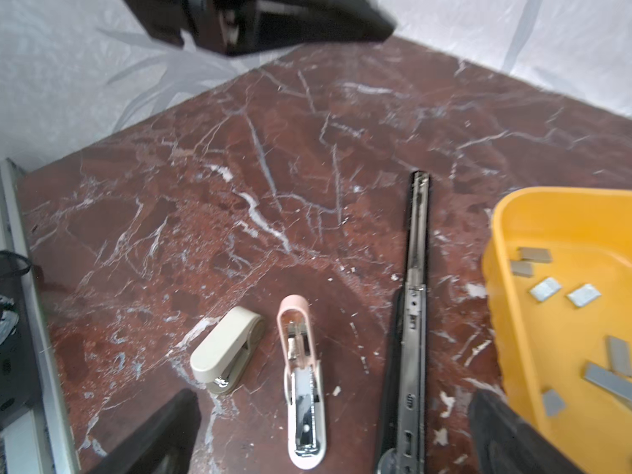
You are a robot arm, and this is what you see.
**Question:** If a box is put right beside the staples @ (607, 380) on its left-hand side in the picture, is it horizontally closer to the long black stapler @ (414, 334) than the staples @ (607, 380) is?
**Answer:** yes

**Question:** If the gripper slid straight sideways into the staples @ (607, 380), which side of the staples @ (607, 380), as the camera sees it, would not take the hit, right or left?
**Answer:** right

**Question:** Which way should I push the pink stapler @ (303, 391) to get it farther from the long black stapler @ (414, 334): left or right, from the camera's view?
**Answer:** left

